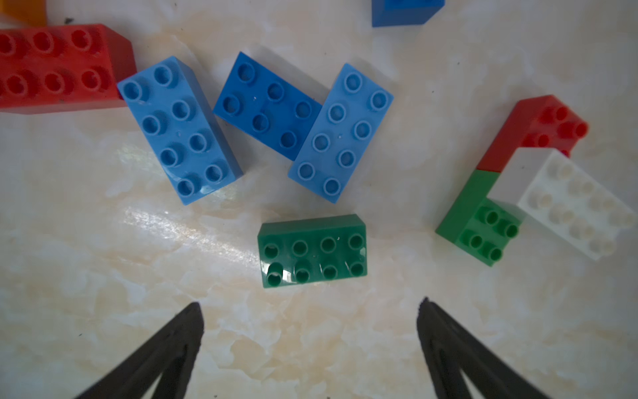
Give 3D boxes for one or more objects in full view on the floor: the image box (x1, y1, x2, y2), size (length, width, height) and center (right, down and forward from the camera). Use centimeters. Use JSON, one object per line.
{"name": "green toy brick", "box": [258, 214, 367, 288], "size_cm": [6.2, 3.2, 2.6], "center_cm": [-0.4, 2.7, 14.1]}

